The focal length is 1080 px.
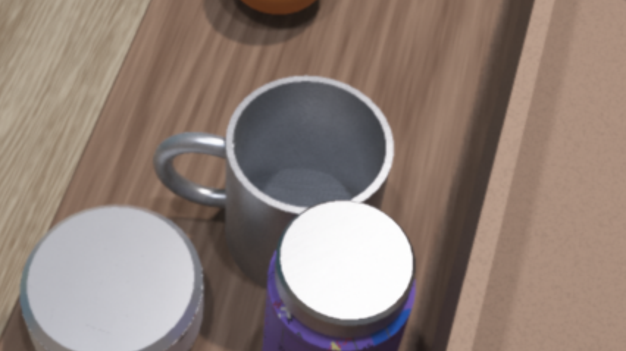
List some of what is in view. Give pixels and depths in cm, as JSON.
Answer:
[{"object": "mug", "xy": [285, 160], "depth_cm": 57.3}, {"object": "can", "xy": [112, 297], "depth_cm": 49.8}]

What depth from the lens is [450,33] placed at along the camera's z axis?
64.5 cm

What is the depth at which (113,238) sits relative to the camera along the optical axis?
0.52 m

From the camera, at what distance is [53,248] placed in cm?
50.9

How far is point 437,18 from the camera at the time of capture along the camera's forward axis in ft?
2.14

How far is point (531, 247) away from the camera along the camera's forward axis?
1.856 feet

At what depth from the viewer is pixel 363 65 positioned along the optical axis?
0.63m

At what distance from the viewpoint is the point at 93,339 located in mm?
486

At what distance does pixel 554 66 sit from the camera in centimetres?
63.3
